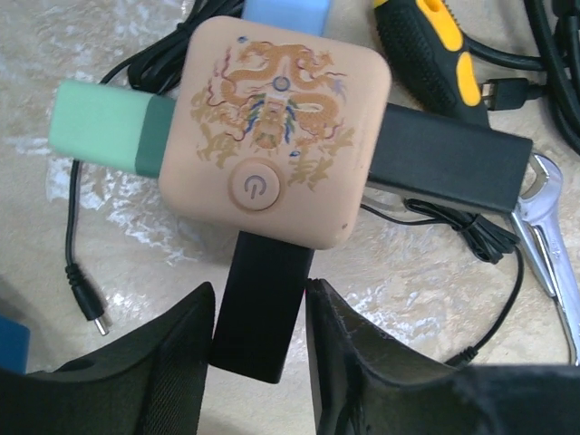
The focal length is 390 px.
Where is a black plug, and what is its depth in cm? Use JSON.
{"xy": [258, 308], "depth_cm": 11.5}
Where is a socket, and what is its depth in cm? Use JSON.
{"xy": [276, 128], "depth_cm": 9.2}
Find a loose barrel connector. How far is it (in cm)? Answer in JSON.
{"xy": [85, 304], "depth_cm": 17.4}
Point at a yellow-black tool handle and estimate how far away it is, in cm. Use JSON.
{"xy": [430, 54], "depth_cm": 15.8}
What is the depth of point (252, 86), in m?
0.093
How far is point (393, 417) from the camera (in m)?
0.051
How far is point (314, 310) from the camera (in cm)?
12.1
